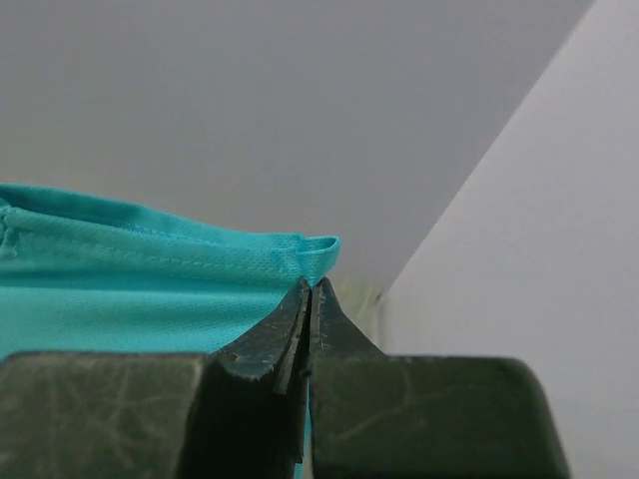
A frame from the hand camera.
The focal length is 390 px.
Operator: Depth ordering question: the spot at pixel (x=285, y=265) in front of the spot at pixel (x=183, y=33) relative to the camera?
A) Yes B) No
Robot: A
